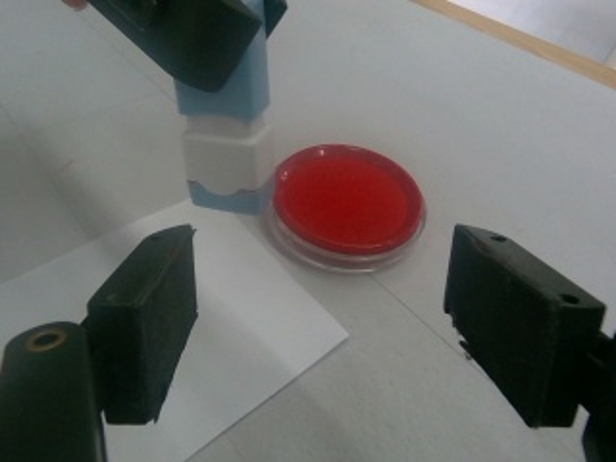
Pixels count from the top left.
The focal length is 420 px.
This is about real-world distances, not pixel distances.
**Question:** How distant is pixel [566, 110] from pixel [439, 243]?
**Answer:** 0.191m.

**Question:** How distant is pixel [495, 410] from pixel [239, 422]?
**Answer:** 0.096m.

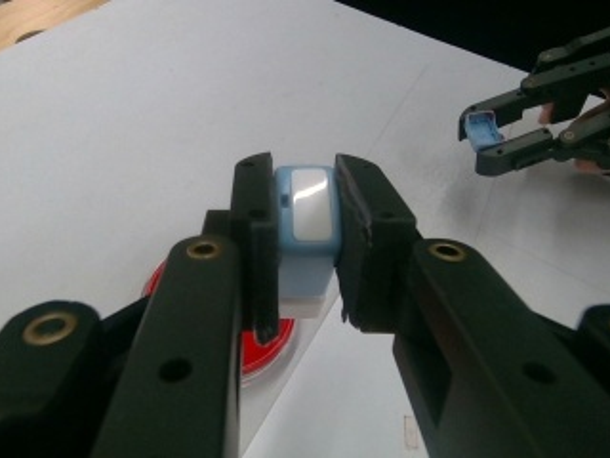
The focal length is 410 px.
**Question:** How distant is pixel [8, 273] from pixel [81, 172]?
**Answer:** 0.081m.

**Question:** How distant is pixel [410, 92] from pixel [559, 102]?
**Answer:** 0.136m.

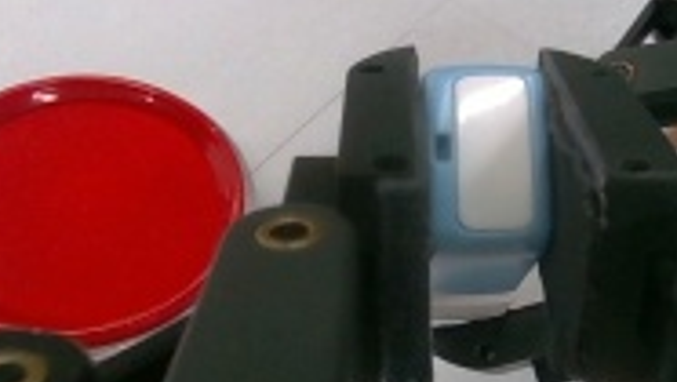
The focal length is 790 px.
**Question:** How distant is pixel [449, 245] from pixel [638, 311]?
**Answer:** 0.025m.

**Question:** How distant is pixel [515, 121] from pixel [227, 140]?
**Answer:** 0.115m.

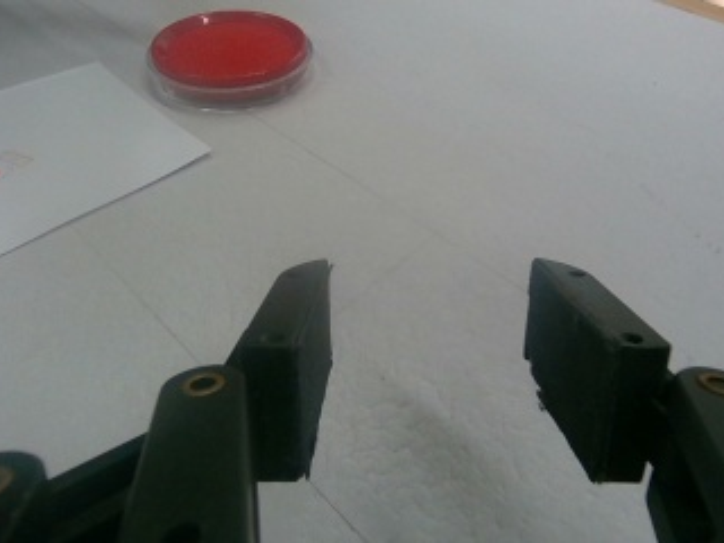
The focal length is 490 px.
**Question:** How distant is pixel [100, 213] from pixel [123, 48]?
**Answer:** 0.132m.

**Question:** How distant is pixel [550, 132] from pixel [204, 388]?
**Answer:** 0.212m.

